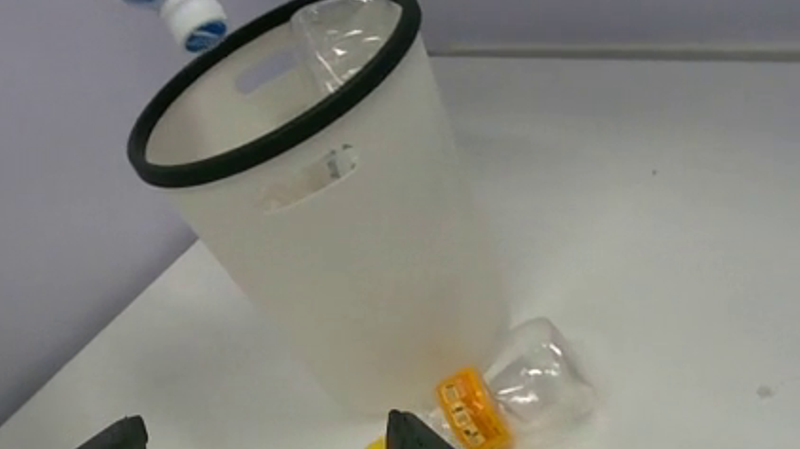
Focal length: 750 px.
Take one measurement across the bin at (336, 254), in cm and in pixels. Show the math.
Real span ~ 28.9 cm
Edge pixels: (236, 33), (489, 359)
Apparent span = sqrt((489 - 236)**2 + (359 - 33)**2) = 413 px
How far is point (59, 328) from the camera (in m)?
0.83
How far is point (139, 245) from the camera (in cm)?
85.8
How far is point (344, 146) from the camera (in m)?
0.39
